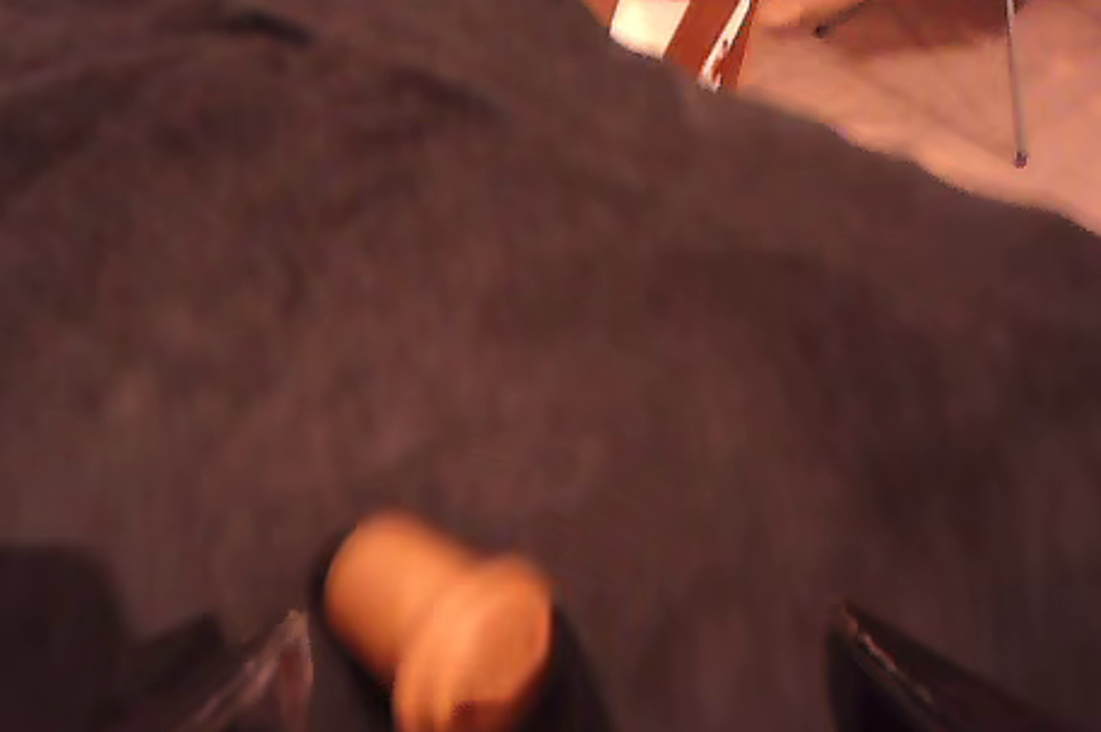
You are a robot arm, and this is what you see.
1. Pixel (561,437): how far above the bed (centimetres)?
Around 0.0 cm
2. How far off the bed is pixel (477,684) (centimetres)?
Around 1.6 cm
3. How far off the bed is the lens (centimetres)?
Around 16.8 cm
